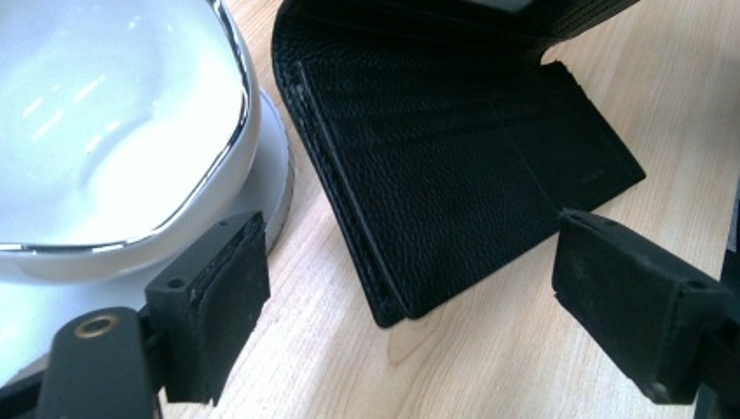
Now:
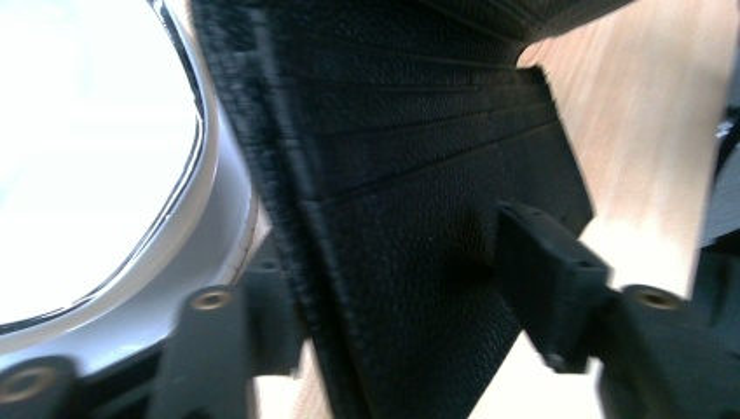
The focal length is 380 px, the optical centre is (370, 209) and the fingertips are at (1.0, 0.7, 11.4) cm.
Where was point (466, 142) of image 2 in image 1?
[467, 122]
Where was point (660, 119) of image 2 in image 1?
[683, 109]
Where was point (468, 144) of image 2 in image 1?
[469, 123]
